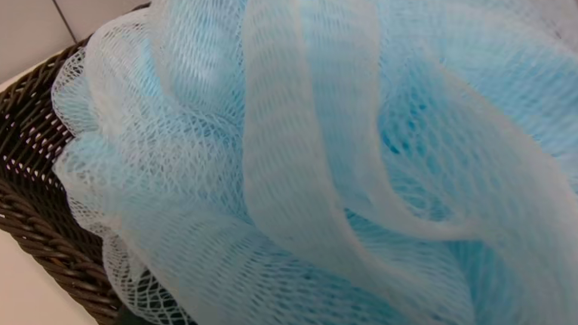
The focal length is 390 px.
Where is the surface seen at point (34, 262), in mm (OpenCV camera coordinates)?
(-193, 76, 283)

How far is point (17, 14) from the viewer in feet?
1.464

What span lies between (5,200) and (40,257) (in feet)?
0.152

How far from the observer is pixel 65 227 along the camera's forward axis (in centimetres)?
23.9

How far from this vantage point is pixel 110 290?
0.519ft

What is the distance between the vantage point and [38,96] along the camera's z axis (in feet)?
0.881

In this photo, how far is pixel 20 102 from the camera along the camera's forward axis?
10.18 inches

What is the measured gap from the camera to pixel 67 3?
0.448 m

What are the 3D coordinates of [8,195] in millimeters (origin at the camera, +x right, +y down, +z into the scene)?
(-149, 17, 199)

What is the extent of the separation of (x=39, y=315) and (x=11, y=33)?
1.180ft

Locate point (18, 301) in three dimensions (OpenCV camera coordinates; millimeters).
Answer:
(-192, 99, 262)

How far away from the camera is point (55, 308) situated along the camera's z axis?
25.7cm

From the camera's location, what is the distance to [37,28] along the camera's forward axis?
469 mm

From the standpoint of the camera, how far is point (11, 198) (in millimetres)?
198
